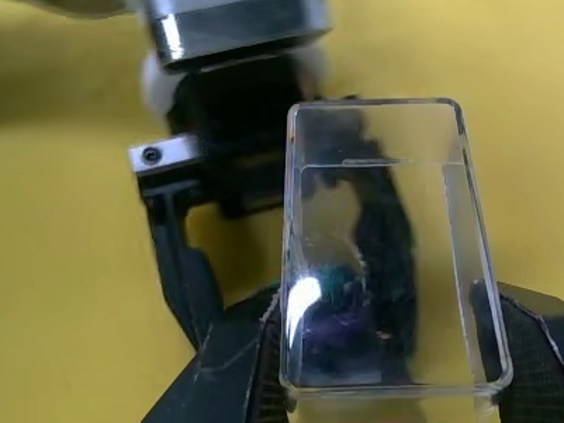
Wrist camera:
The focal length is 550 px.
measured depth of the point at <300, 66>	15.8 cm
measured depth of the point at <500, 333>	8.0 cm
depth reading for the point at <301, 294>	8.8 cm
d(the point at <300, 66>, the point at <291, 356>)	9.8 cm
